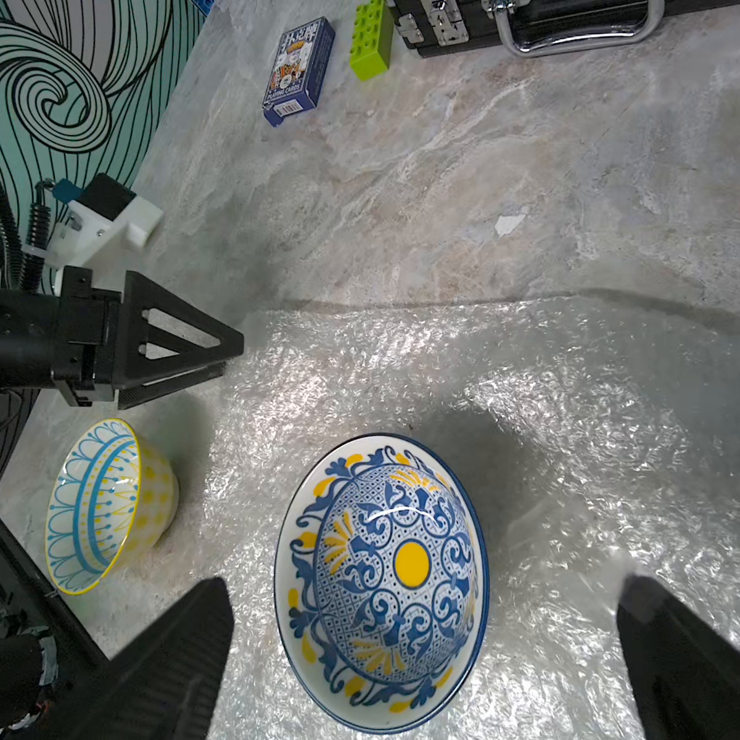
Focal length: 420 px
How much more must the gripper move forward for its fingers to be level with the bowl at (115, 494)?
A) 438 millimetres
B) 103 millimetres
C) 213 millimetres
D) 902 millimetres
C
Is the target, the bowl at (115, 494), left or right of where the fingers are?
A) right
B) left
B
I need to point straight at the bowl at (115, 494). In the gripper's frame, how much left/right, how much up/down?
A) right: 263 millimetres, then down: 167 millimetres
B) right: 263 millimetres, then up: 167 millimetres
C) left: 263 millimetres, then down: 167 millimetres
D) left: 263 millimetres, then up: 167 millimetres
C
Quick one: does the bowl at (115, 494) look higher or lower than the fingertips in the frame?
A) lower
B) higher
B
